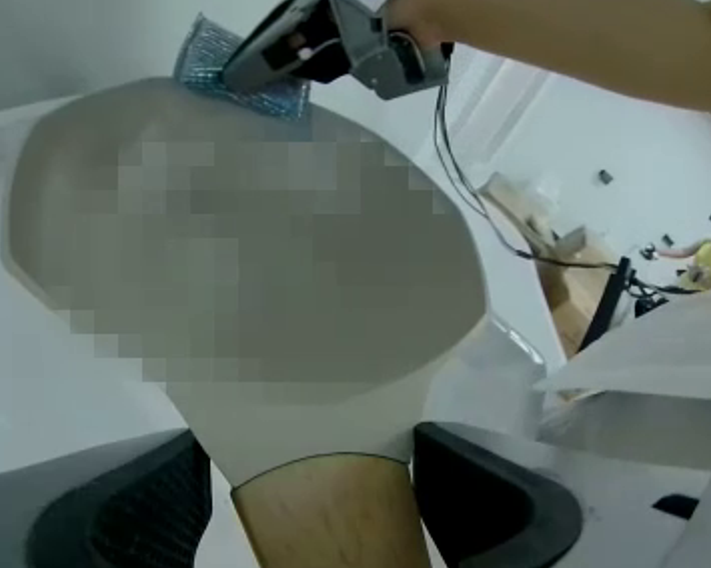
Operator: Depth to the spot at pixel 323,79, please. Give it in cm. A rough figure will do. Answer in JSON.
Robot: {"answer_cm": 23}
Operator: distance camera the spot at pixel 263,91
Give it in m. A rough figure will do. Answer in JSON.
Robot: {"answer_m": 0.23}
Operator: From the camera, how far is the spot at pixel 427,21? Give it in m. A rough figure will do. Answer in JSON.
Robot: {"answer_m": 0.17}
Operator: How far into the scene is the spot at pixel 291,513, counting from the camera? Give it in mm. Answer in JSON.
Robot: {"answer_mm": 83}
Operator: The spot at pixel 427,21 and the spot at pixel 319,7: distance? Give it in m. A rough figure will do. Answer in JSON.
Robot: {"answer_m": 0.07}
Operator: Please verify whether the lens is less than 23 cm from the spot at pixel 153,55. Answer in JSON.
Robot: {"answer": false}
